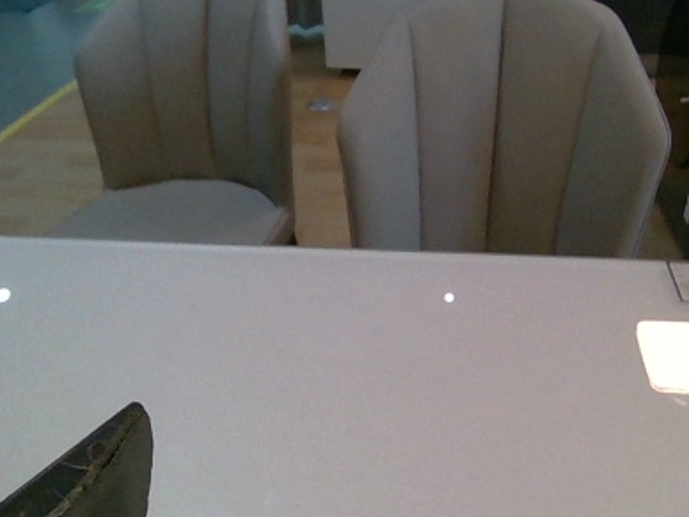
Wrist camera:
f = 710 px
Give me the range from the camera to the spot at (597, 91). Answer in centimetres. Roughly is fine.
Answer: ~97 cm.
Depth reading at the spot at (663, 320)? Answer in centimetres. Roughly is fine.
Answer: ~69 cm.
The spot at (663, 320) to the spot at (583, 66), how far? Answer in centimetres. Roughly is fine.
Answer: ~44 cm.
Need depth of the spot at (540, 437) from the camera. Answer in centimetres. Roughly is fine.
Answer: ~56 cm.
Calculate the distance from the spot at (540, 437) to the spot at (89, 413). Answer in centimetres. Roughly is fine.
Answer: ~38 cm.
